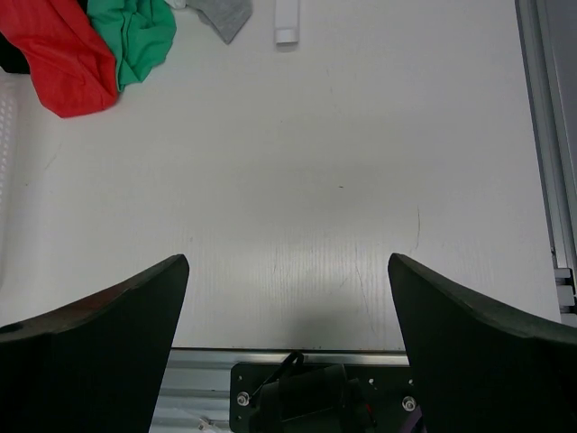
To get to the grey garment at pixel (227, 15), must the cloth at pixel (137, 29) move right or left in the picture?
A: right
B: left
A: right
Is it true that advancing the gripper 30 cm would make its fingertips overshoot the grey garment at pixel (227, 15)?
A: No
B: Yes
A: No
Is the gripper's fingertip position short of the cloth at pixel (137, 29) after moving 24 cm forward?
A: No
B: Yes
B: Yes
